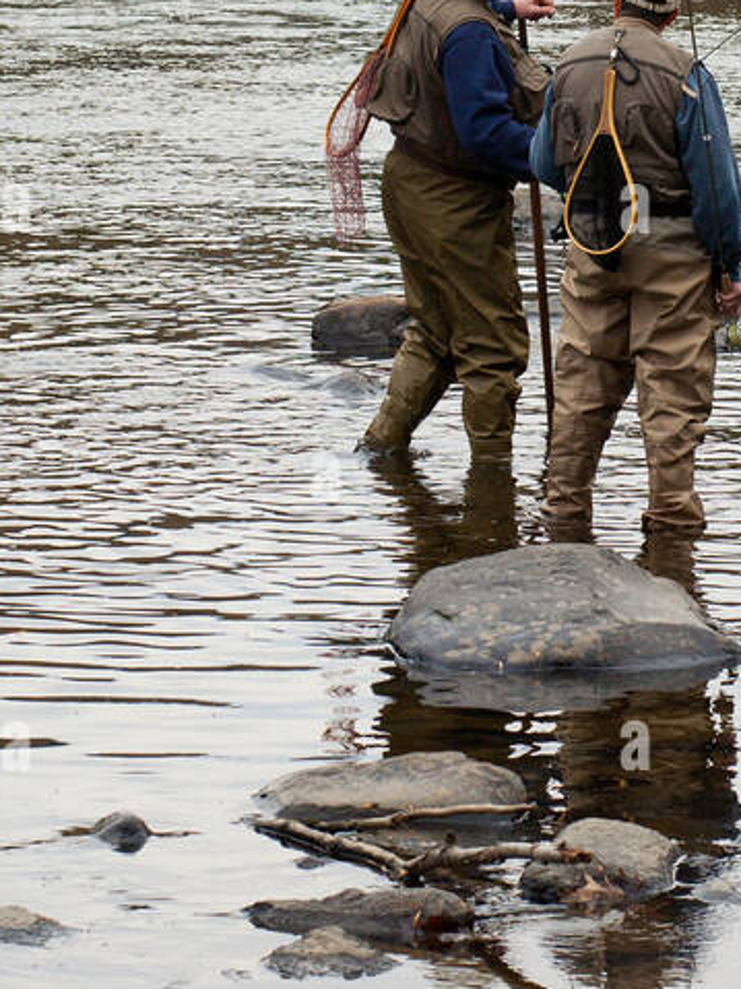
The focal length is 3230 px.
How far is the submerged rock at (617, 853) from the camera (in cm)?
683.2
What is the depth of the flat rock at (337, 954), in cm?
635.2
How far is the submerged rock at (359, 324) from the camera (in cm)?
1252.3
